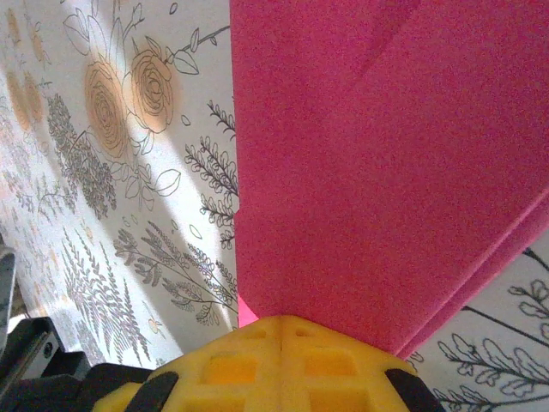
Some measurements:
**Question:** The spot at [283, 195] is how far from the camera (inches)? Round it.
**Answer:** 3

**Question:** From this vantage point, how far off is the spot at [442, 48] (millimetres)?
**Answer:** 51

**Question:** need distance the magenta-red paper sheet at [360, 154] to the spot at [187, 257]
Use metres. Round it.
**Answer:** 0.08

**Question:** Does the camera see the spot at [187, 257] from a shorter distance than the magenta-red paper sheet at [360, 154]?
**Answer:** no

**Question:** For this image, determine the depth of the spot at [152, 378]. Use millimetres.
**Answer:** 61

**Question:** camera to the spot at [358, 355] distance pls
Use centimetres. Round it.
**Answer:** 7

